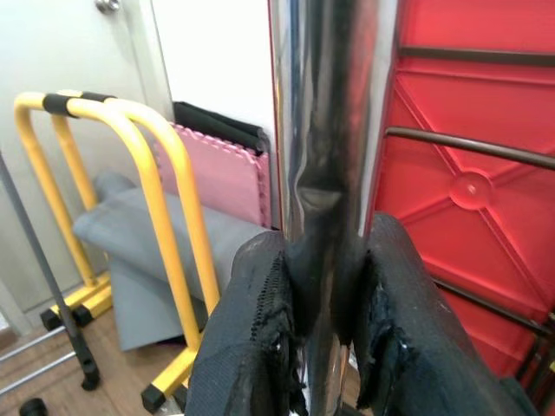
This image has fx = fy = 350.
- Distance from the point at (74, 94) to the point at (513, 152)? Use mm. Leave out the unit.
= 835
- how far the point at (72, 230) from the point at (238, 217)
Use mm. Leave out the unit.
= 546
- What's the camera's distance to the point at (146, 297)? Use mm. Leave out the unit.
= 1009
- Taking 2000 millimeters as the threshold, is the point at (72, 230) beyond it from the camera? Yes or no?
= no
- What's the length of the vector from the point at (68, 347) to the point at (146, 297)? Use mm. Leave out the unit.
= 337
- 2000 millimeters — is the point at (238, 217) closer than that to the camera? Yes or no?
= yes
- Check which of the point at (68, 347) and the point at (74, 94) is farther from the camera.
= point at (68, 347)
